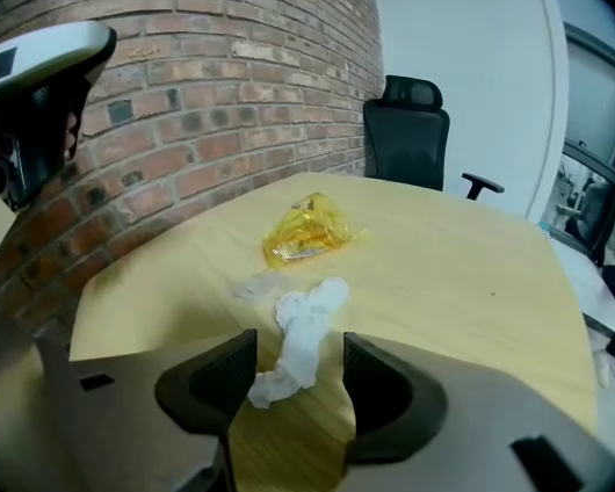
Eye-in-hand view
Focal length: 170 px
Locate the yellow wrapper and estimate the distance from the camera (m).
304,231, 0.176 meters
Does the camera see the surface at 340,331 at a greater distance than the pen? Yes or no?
There isn't a pen in this view.
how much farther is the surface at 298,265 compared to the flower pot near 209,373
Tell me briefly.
No flower pot in view, so I can't say.
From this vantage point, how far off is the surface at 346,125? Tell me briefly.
The distance between the lens and the surface at 346,125 is 0.675 meters.
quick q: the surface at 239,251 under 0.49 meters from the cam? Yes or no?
Yes
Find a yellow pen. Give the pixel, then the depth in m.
I can't find the yellow pen in this picture.
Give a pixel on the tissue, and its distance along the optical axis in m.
302,335, 0.122 meters
